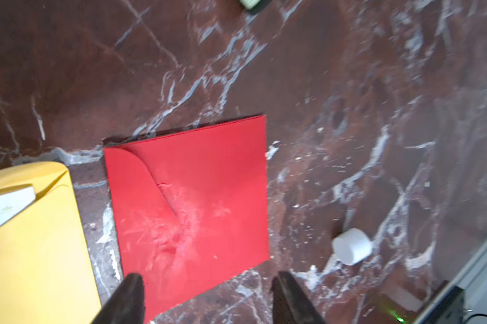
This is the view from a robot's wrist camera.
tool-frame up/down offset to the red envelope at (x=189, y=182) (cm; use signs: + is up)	-2.1
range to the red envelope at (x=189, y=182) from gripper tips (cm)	8.6
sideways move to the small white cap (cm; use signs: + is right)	+12.5
